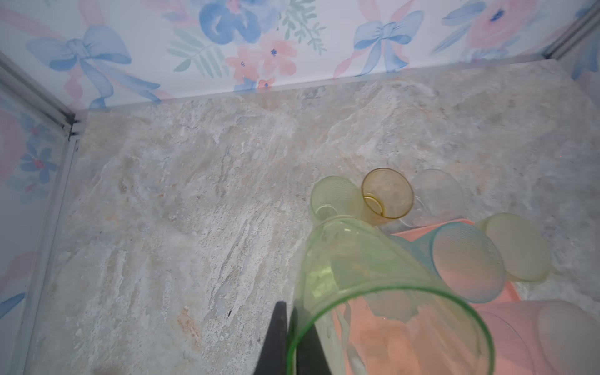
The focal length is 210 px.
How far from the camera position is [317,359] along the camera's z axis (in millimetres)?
62

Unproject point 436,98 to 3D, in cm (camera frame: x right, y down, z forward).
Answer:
(31.9, -19.8, 47.6)

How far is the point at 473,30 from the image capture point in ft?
1.573

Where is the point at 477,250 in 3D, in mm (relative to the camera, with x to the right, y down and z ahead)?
(203, 61, 234)

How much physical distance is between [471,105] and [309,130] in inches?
14.74

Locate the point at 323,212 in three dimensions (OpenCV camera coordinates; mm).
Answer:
(38, 26, 284)

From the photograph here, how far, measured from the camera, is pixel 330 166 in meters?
0.402

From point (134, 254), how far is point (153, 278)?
0.164ft

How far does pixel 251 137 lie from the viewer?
420mm

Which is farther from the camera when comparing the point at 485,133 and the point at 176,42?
the point at 485,133

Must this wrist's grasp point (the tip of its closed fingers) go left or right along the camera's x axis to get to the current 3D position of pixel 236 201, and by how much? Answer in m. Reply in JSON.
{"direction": "left", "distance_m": 0.103}

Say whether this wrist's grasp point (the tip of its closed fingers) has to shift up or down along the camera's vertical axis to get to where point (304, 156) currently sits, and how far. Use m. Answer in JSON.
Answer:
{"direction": "up", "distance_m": 0.114}

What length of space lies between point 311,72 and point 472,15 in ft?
1.164

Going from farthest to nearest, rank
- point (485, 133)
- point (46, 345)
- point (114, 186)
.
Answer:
point (485, 133), point (114, 186), point (46, 345)

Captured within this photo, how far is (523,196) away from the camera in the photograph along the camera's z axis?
0.393 m

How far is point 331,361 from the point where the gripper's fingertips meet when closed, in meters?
0.094

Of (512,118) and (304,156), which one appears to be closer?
(304,156)

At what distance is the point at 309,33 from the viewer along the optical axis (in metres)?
0.413

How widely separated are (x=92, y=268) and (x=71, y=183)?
15.9cm

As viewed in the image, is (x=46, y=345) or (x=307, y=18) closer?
(x=46, y=345)

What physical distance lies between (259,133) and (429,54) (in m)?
0.452

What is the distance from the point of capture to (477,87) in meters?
0.494

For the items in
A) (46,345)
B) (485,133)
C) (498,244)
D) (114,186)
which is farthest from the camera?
(485,133)

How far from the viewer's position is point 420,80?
0.495m

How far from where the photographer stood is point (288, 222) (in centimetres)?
35.9

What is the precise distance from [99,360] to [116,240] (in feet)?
0.498

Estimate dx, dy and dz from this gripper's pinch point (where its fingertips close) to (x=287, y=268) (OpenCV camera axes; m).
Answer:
(-0.012, 0.062, 0.236)
